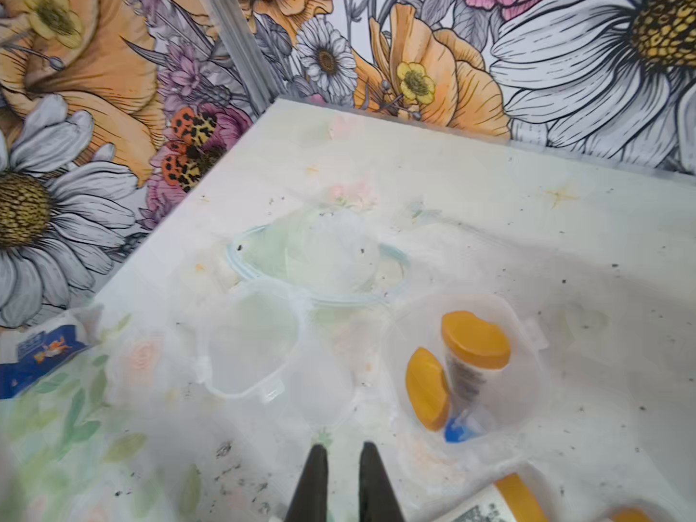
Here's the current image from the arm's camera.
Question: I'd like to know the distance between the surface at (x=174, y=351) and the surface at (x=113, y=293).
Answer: 7.4 in

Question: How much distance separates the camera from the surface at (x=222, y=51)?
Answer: 23.9 in

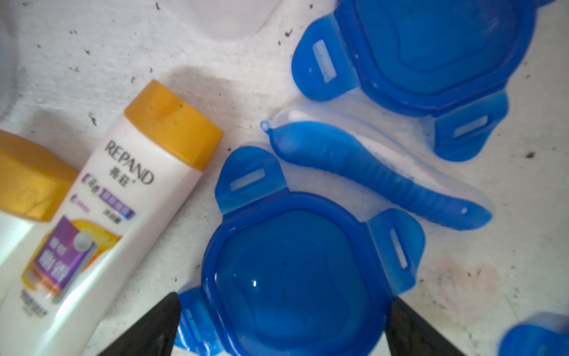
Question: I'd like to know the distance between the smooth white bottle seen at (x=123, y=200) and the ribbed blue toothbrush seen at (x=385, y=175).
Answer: 4.3 in

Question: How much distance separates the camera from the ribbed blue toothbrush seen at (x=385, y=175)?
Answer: 3.5 in

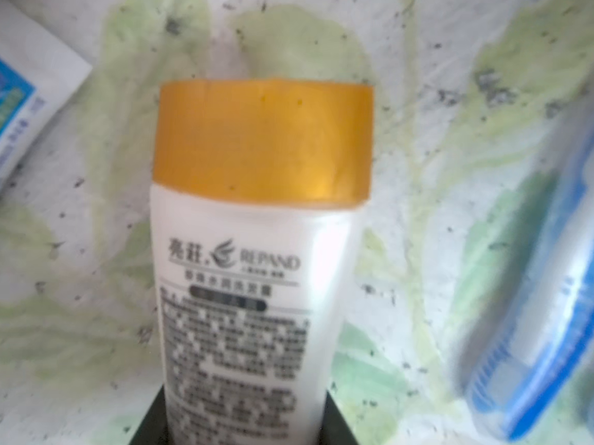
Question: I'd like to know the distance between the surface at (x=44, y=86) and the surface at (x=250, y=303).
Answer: 2.6 in

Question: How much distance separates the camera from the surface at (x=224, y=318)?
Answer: 2.5 in

